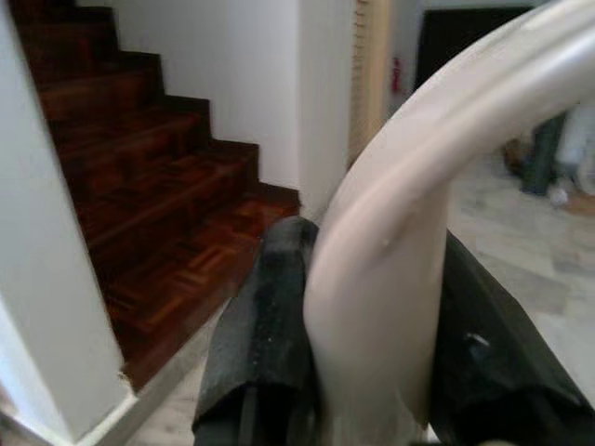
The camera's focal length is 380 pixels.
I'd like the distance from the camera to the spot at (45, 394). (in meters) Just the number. 0.678
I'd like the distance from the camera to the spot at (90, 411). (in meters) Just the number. 0.758
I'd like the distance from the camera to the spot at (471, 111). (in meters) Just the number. 0.061
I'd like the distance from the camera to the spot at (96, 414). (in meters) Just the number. 0.772
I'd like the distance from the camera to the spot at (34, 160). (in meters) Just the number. 0.565
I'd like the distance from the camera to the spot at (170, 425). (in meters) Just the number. 0.871
